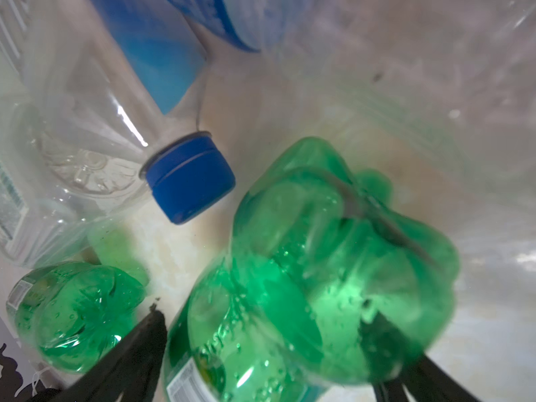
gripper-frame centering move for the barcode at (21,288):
18.3 centimeters left / 5.4 centimeters down
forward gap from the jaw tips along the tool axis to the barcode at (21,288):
6.4 centimeters
